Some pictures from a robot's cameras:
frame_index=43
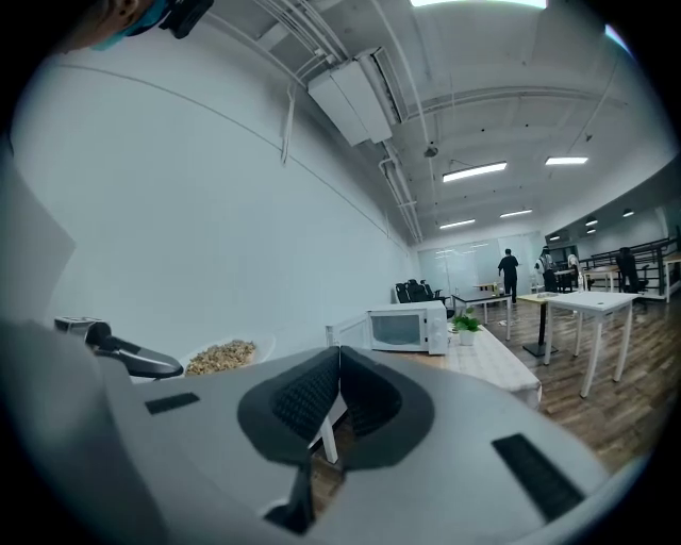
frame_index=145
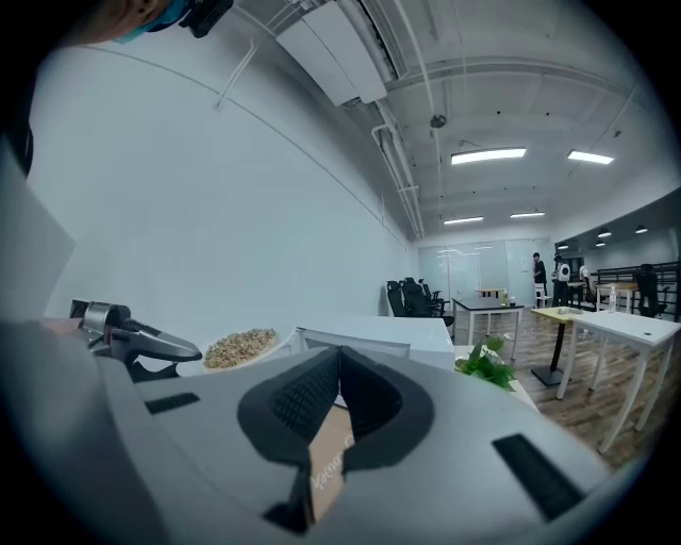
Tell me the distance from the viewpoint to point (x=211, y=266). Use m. 0.55 m
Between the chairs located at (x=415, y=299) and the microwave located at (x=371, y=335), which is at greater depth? The chairs
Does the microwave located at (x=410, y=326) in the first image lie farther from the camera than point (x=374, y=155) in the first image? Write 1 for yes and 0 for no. 0
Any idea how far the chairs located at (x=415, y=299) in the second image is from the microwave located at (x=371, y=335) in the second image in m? 2.66 m
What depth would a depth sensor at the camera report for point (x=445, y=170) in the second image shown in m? 3.11 m
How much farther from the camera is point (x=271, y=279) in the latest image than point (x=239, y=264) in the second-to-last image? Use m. 0.14 m
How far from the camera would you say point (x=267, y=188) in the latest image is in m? 0.79 m
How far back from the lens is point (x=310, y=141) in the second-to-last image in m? 1.30 m
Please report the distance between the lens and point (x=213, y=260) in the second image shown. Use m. 0.55 m
